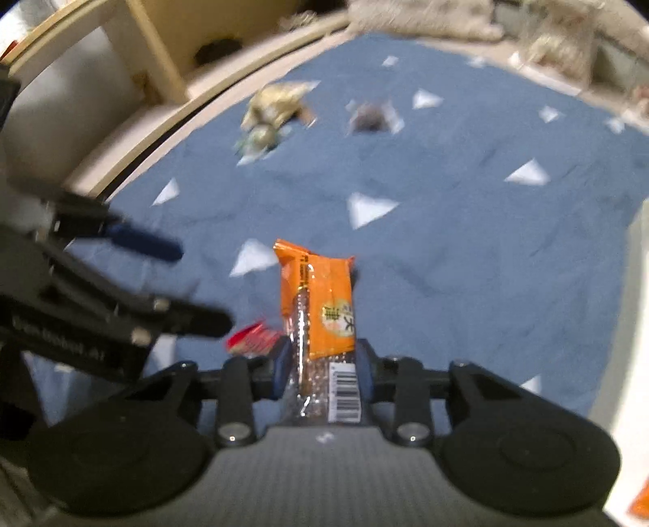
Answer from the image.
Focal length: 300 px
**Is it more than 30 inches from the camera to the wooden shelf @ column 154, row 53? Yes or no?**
no

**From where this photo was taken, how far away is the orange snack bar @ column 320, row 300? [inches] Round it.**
6

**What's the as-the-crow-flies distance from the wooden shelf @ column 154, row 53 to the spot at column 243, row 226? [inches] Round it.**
15

